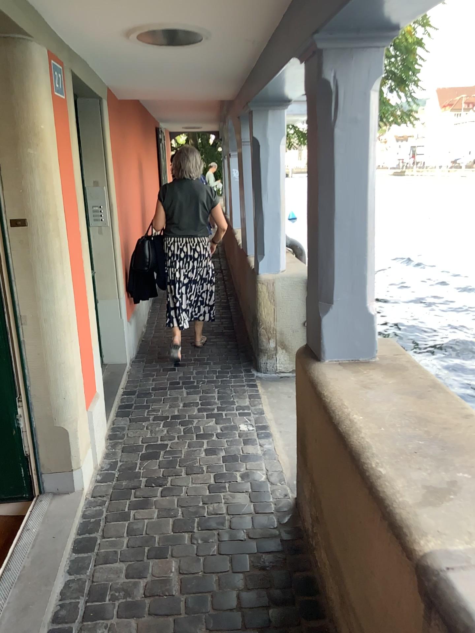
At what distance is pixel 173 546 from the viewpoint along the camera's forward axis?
6.86 ft

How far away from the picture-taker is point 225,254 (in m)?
4.34

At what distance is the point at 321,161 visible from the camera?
1.84 m

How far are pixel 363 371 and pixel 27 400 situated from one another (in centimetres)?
146

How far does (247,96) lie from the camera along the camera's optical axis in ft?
11.6

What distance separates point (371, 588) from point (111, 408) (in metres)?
2.37

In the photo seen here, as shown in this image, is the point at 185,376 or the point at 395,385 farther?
the point at 185,376

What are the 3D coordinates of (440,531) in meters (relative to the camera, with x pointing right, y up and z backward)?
(0.40, -0.44, -1.03)

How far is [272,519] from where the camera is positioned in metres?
2.24

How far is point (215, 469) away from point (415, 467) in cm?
154

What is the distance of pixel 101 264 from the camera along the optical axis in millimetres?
3736

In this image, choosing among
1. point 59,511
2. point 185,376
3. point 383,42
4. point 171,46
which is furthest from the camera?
point 185,376

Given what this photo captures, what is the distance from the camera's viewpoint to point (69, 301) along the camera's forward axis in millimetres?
2285

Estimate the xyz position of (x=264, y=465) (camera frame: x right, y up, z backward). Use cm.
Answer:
(15, -80, -269)

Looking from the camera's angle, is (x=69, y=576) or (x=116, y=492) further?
(x=116, y=492)

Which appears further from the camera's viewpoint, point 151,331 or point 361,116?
point 151,331

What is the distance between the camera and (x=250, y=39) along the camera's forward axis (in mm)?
2381

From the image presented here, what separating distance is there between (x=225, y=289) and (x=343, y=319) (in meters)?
2.56

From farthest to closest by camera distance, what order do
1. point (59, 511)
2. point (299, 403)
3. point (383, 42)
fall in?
point (59, 511) > point (299, 403) > point (383, 42)

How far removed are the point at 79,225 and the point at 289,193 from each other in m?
1.66

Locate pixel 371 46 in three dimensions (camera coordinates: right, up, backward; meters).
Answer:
(0.44, 0.86, -1.70)

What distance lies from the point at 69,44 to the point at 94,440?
1914 mm

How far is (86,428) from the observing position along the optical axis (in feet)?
8.33
